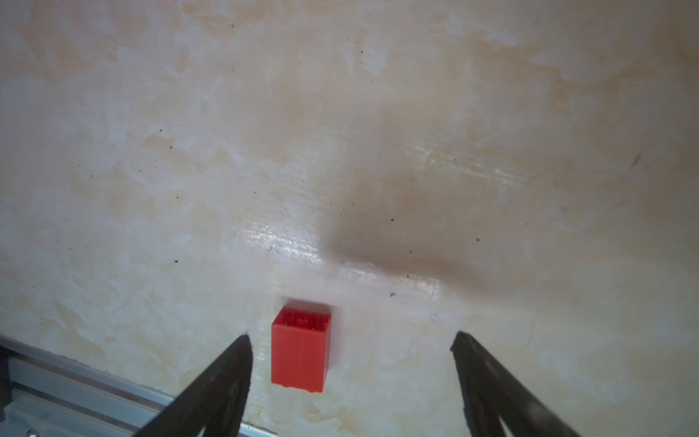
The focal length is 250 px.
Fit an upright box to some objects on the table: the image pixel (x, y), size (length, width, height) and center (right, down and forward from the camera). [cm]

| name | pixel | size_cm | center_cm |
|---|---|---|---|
| red plastic block | [300, 341] | [4.0, 3.3, 1.6] | [-2.8, 7.2, 15.0] |

